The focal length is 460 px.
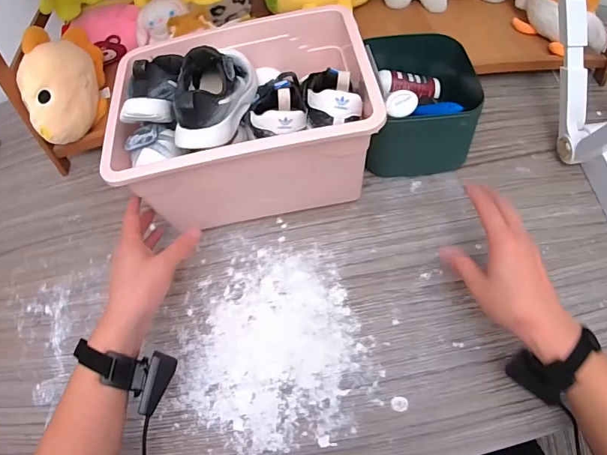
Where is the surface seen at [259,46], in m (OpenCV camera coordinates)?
(-0.064, -0.255, 0.612)

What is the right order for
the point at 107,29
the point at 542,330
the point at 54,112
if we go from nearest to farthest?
1. the point at 542,330
2. the point at 54,112
3. the point at 107,29

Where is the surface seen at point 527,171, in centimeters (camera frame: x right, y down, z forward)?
(33.2, -8.7, 62.6)

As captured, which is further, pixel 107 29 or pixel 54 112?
pixel 107 29

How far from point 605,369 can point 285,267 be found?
40.3 centimetres

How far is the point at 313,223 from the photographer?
626 millimetres

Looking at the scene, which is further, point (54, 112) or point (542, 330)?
point (54, 112)

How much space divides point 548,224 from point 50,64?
29.84 inches

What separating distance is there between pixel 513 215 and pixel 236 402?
382 mm

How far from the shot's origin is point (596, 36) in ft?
2.079

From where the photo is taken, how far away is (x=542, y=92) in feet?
2.248

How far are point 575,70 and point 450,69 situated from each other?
18.7cm

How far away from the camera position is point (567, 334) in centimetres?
37.8

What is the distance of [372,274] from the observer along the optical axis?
0.580 m

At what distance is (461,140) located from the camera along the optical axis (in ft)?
1.899

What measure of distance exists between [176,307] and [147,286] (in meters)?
0.133

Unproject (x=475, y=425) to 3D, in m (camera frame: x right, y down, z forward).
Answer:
(0.200, 0.231, 0.476)

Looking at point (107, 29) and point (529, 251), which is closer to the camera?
point (529, 251)

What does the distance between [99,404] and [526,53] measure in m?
0.806

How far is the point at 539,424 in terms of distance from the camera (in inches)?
18.35

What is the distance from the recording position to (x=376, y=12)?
0.769 meters

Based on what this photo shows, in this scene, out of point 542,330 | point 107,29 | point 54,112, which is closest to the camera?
point 542,330

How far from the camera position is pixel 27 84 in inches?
22.62
